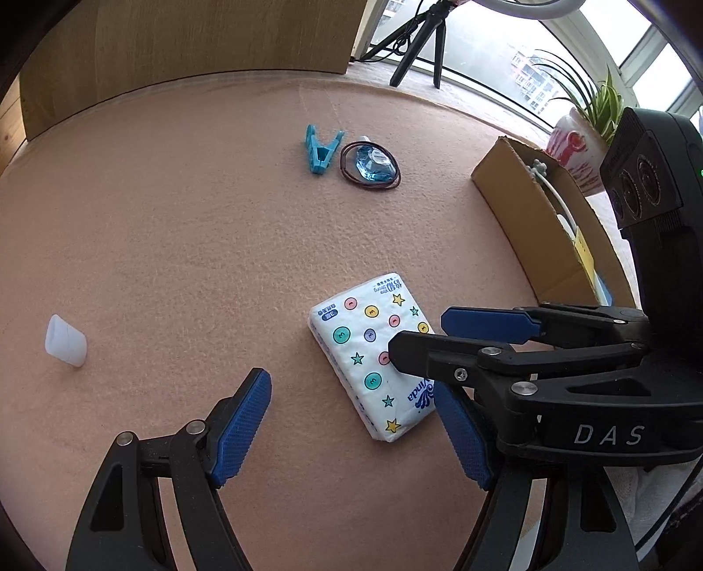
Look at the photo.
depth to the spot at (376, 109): 26.5 cm
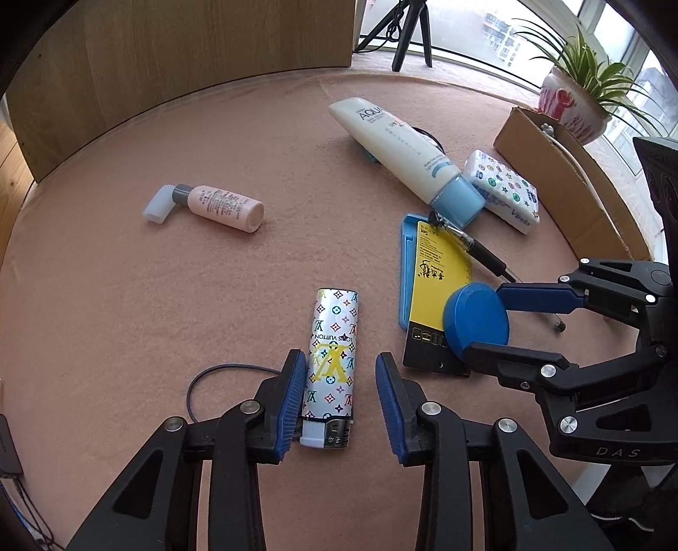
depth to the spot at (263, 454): 6.2 cm
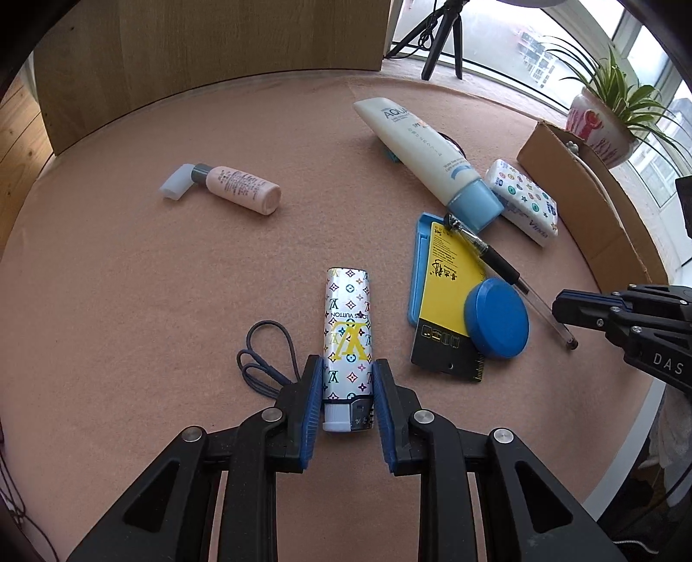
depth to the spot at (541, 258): 18.2 cm
